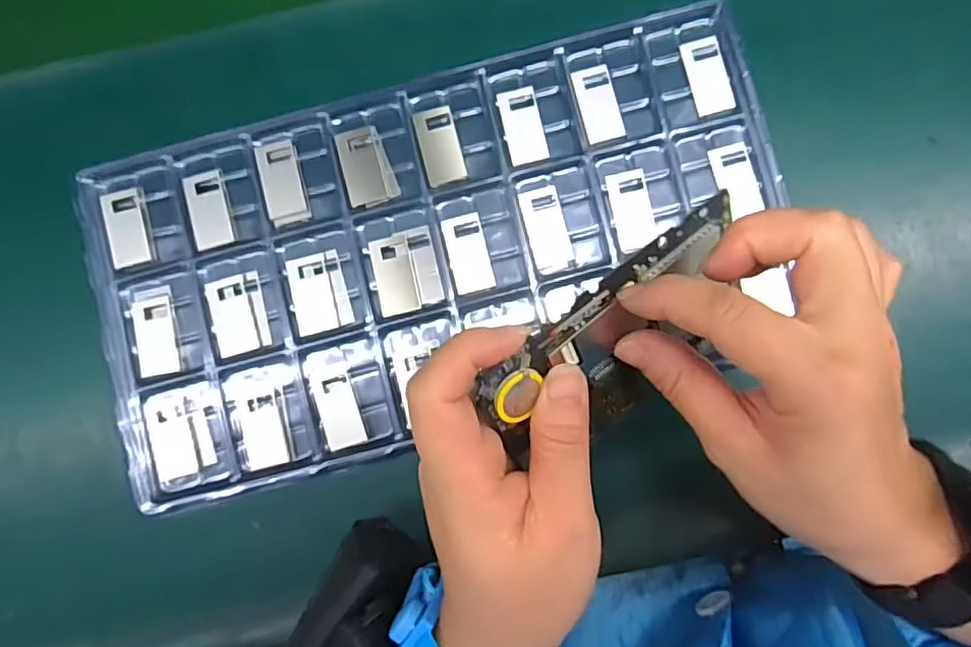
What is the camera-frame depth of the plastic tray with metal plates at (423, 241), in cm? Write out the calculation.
Edge pixels: (104, 346), (778, 163)
Physical size parallel to the image plane ≈ 40.1 cm
Apparent size = √((778 − 104)² + (346 − 163)²) = 698 px
Focal length ≈ 610 px
Depth = focal length × physical size ÷ apparent size = 610 × 40.1 ÷ 698 = 35.0 cm
